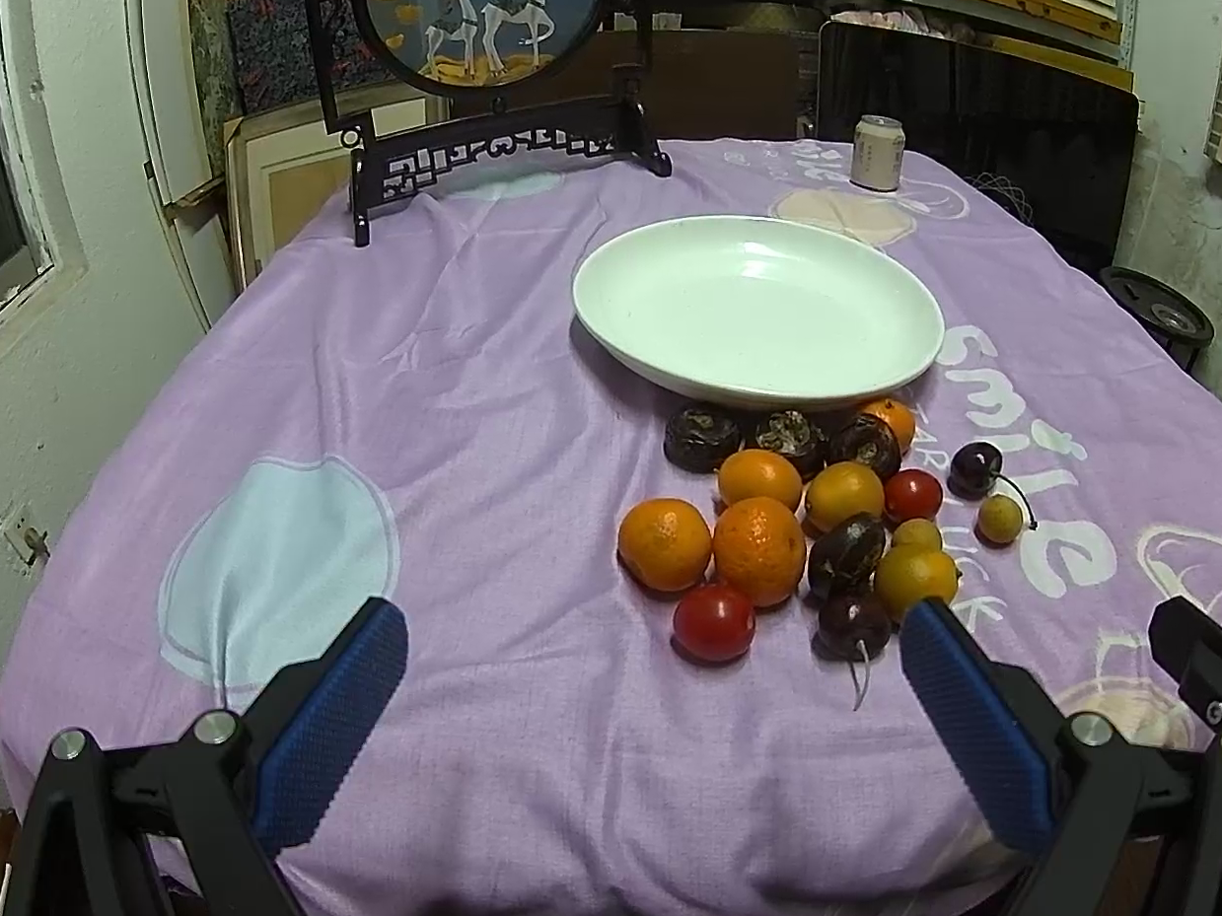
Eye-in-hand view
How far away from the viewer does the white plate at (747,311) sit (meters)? Estimated at 0.434 meters.
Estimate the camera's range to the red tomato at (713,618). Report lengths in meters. Its depth is about 0.224 meters.
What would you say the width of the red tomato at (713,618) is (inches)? Somewhere near 1.3 inches.
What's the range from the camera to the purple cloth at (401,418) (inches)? I'd estimate 13.6 inches.
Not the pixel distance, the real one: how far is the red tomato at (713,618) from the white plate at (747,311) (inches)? I get 10.5 inches.
